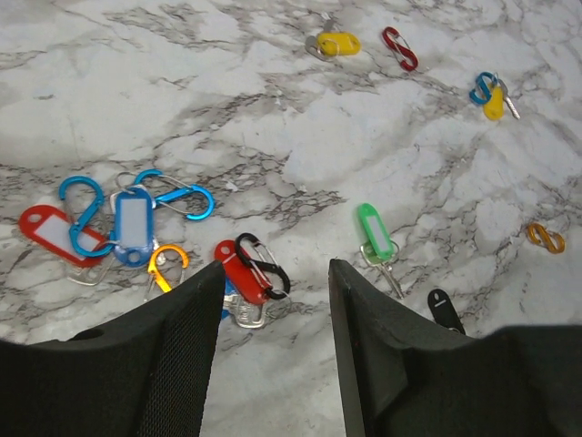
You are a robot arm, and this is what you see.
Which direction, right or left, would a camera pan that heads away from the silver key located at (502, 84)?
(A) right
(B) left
B
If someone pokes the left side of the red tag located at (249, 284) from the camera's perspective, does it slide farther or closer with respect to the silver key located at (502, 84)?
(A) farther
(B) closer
B
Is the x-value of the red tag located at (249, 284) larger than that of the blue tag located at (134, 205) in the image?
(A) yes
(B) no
A
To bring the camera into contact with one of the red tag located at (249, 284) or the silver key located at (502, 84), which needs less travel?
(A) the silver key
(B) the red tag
B
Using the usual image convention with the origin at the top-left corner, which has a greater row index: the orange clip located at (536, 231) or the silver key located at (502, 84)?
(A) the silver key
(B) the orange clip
B
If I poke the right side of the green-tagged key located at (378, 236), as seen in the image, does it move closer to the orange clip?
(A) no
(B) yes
A
